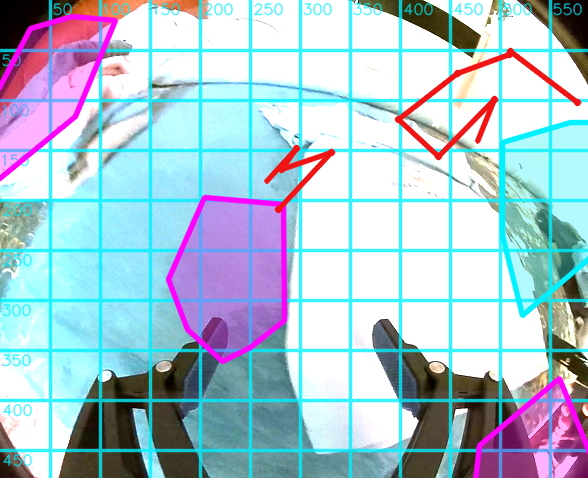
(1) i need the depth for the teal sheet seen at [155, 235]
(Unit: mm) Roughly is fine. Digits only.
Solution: 160
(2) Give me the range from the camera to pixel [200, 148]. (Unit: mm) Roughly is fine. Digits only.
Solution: 242
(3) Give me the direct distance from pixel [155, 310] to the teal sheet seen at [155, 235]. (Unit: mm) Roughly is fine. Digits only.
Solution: 67
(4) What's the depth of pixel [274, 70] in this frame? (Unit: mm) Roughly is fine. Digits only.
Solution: 419
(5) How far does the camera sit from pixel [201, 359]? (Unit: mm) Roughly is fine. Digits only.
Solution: 77
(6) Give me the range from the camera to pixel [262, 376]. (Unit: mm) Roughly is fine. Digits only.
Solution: 119
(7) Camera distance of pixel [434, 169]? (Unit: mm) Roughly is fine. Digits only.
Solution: 298
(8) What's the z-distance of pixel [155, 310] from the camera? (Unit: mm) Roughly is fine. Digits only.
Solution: 127
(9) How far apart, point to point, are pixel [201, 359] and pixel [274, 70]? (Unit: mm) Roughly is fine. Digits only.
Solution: 611
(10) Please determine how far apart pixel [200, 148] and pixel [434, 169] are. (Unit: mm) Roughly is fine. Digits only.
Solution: 349
